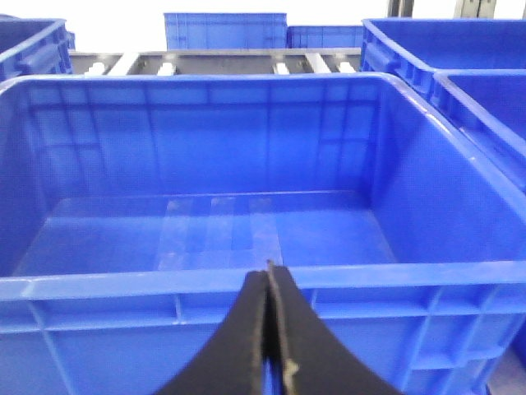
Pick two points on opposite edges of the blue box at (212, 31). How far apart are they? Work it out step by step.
Actual size ≈ 31.9 cm
Edges: (166, 31), (286, 31)
Size in pixels = 286 - 166 = 120 px
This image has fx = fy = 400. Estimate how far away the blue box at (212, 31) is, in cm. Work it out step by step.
Depth = focal length · actual size / size in pixels = 400 · 31.9 / 120 = 106.3 cm
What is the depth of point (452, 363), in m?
0.231
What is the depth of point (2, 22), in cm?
62.4
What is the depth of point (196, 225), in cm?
44.7
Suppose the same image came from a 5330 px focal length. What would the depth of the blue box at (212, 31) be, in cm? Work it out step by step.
Depth = focal length · actual size / size in pixels = 5330 · 31.9 / 120 = 1416.9 cm
